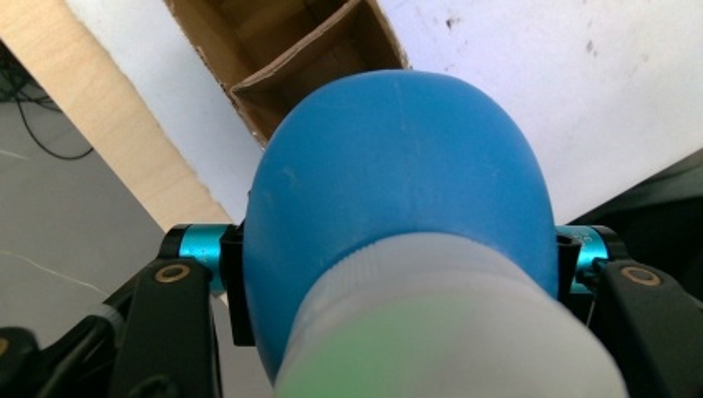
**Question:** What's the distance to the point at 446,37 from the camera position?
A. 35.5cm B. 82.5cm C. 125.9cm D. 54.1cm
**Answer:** A.

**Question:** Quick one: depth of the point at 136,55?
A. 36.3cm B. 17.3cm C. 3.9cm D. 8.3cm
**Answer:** A.

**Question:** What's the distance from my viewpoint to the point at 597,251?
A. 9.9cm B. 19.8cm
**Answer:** A.

